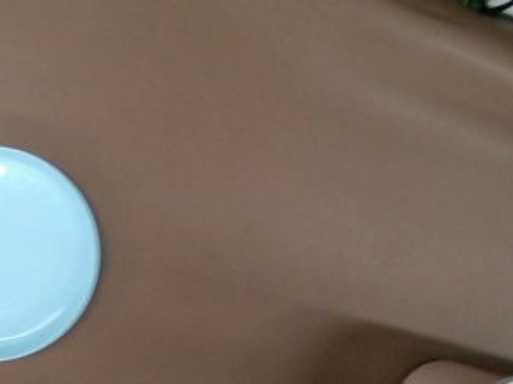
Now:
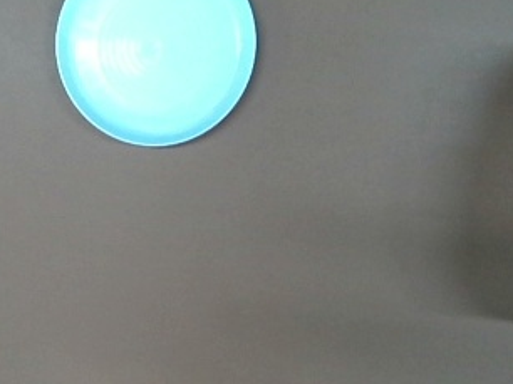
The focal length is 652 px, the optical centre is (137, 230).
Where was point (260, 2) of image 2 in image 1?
[108, 228]
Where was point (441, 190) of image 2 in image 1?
out of view
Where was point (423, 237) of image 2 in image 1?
out of view
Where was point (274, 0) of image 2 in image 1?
[121, 230]
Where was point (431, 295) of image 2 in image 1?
out of view
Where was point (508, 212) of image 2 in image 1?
out of view
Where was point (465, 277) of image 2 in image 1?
out of view
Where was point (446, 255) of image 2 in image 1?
out of view
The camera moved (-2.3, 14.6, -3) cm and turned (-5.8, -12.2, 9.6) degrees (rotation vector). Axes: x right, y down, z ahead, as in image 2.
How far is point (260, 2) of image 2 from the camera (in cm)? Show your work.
Match in image 1: (108, 228)
Lens distortion: small
Without the rotation = (108, 228) rotated by (5.8, 12.2, -9.6) degrees = (242, 155)
Parallax in y = 155 - 2 = 153 px
Pixels from centre = 155 - 230 = -75 px
Depth = (focal length * move down - pixels from centre * move ahead) / parallax = (652 * 14.6 - (-75) * (-3)) / 153 = (9519.2 - 225) / 153 = 9294.2 / 153 = 60.7 cm
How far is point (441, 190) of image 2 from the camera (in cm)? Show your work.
Match in image 1: out of view, so can't triangulate
Depth by eye ~ 61.7 cm
